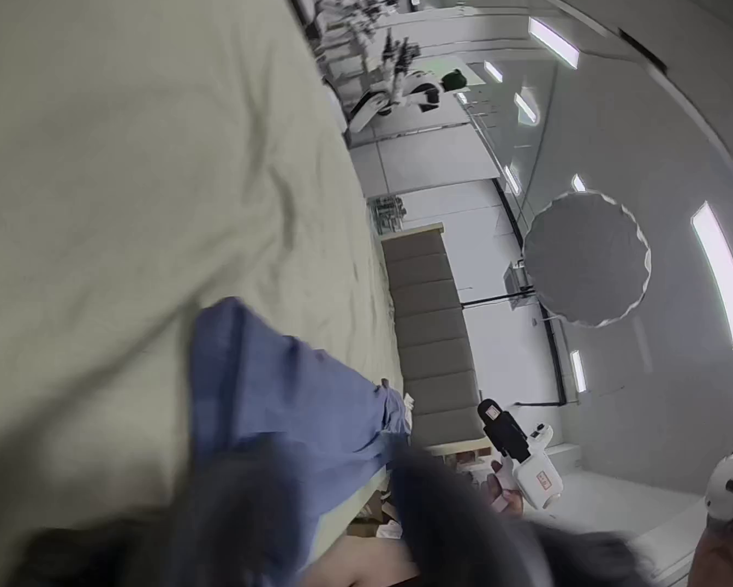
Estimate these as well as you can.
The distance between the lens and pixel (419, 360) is 1403 mm.
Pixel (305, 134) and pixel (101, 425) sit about 427 mm from each other.
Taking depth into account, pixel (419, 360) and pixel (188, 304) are 1357 mm apart.
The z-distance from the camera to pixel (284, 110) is 324 mm.
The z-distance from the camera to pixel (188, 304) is 120 mm.
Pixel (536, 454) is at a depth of 428 mm.
